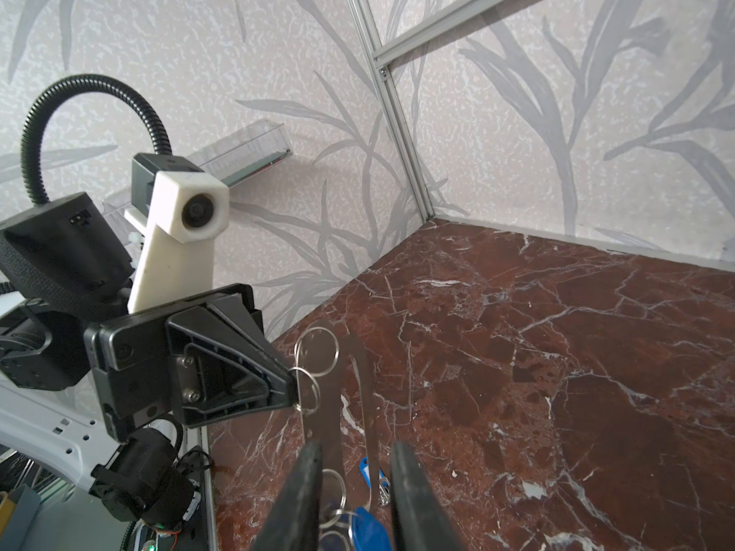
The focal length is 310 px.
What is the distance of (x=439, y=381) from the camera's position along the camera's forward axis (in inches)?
18.01

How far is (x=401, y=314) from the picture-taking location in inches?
23.91

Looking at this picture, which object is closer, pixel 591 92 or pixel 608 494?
pixel 608 494

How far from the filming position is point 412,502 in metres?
0.07

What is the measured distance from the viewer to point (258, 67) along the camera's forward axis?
0.64m

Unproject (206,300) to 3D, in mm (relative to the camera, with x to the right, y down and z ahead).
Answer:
(-100, 15, 187)

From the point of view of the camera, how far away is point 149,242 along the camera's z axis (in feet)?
0.52

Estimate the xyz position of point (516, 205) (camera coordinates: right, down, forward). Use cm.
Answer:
(31.4, -14.0, 67.9)

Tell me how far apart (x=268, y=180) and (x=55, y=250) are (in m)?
0.56

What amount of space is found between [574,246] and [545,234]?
0.08 metres

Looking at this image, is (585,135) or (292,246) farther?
(292,246)

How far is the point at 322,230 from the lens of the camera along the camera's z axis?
2.630 feet

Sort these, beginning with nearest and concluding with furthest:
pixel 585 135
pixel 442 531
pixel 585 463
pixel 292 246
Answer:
pixel 442 531, pixel 585 463, pixel 585 135, pixel 292 246

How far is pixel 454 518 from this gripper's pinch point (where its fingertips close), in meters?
0.31

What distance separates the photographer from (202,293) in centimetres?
19.6

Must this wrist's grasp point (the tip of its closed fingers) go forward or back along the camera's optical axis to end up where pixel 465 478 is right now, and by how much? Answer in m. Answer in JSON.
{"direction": "forward", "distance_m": 0.254}

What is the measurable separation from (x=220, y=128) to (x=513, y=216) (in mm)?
651

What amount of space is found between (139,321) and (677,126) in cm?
60.7

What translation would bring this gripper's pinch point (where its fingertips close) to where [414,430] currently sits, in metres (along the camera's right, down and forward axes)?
(0.067, 0.142, 0.320)

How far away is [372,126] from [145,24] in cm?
48.8

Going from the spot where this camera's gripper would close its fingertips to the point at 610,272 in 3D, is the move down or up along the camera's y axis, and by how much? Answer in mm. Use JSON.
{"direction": "up", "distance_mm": 56}

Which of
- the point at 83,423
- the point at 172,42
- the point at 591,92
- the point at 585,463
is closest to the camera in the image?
the point at 585,463

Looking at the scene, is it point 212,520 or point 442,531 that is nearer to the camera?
point 442,531

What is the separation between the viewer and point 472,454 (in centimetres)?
36.4

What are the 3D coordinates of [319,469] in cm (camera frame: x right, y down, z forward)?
(-1.3, 4.8, 8.1)

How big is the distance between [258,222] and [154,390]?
0.59m

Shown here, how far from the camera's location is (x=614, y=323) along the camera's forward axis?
1.379 feet
